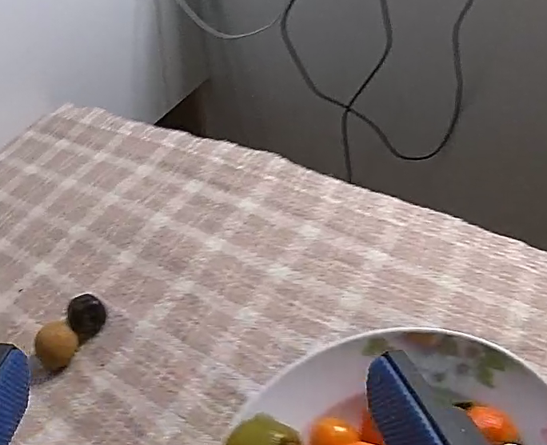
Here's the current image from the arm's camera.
the spot at <405, 82> camera range: 568 mm
greater camera distance (the spot at <319, 297>, the spot at <43, 59>): the spot at <43, 59>
the spot at <193, 3> farther than the spot at <501, 404> by: 429 mm
the spot at <285, 113> depth value: 691 mm
the spot at <353, 127> camera distance: 644 mm
line length the spot at <405, 82> to the spot at <285, 113>: 191 mm
